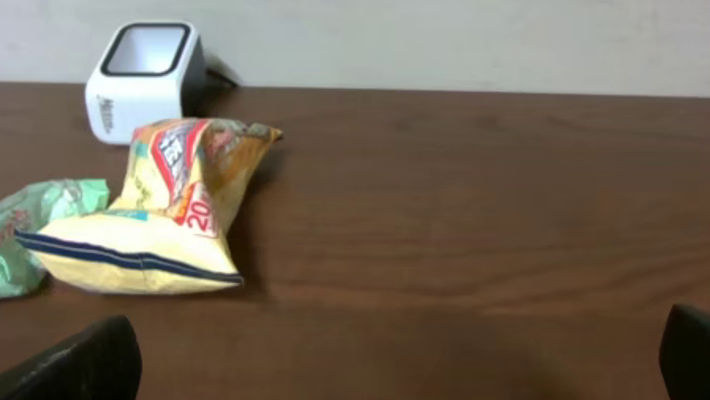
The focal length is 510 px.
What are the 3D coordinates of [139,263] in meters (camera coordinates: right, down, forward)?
(-0.121, 0.035, 0.300)

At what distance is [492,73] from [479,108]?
5.9cm

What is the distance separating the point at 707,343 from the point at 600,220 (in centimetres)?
33.9

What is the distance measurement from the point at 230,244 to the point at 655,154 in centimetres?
39.7

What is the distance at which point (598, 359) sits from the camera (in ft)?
0.932

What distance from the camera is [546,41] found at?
0.563 meters

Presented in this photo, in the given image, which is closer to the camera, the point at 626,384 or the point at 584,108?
the point at 626,384

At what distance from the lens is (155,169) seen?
0.367 m

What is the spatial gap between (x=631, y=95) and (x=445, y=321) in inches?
17.18

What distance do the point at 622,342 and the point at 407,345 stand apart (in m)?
0.126

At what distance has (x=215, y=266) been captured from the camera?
11.68 inches

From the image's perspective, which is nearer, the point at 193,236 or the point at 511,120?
the point at 193,236

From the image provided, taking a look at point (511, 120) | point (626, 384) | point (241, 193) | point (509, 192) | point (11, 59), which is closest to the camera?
point (626, 384)

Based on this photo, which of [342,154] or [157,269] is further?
[342,154]

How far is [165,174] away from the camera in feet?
1.185

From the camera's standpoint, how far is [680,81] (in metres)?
0.574

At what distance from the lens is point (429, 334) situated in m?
0.305

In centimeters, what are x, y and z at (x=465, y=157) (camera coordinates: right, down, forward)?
(10.4, -4.0, 47.3)

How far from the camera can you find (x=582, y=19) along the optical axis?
1.787 ft

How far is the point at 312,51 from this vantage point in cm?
59.3

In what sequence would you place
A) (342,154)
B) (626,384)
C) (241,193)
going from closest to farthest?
(626,384) → (241,193) → (342,154)

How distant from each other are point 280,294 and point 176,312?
2.49 inches

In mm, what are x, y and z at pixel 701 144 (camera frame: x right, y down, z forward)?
(346, -55, 484)
